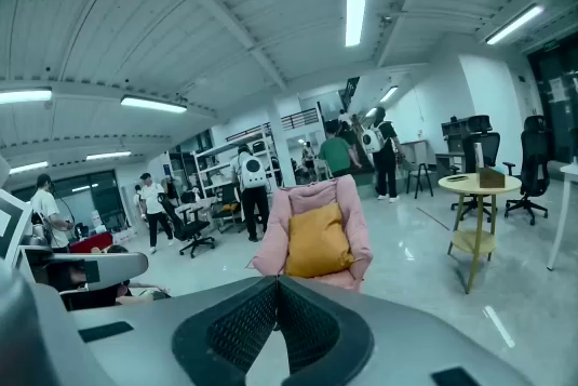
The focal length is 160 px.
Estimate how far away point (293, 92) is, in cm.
321.2
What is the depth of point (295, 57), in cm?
237.0
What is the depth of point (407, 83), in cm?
305.3
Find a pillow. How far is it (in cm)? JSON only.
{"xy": [320, 248], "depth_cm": 81.3}
